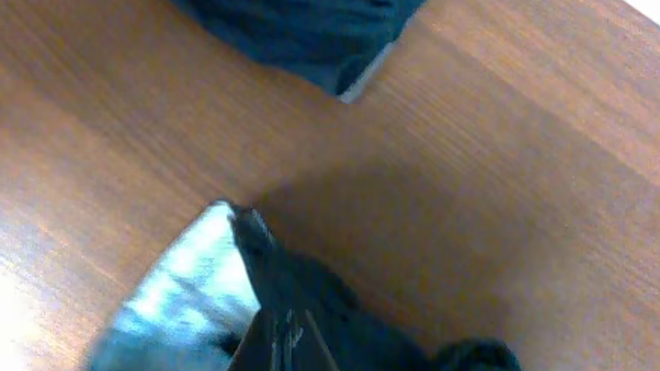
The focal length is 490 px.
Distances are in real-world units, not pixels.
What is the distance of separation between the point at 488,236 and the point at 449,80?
0.156 meters

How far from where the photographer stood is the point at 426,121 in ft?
1.594

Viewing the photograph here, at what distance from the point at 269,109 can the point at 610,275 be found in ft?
1.216

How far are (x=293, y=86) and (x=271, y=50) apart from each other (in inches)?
1.90

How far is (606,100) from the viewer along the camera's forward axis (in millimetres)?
516

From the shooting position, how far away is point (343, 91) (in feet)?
1.426

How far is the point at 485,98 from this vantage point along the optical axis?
1.629 feet

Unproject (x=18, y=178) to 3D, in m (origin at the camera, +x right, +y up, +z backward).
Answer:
(-0.284, 0.006, -0.425)

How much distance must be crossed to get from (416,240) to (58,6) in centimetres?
40.8

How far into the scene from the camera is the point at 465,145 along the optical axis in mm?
491

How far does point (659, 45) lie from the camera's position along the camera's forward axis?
52.8 cm

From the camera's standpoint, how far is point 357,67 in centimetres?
43.6

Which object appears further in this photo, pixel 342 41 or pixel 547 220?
pixel 547 220

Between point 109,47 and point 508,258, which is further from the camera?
point 508,258

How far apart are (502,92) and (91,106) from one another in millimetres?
399

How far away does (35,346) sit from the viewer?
421 millimetres

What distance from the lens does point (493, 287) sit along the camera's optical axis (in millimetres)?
487

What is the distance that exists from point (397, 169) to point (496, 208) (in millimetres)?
104

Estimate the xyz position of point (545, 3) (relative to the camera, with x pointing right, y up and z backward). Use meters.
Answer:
(0.221, 0.188, -0.512)

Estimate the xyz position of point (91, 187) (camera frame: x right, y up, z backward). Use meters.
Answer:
(-0.219, -0.002, -0.434)

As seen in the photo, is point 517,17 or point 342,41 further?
point 517,17
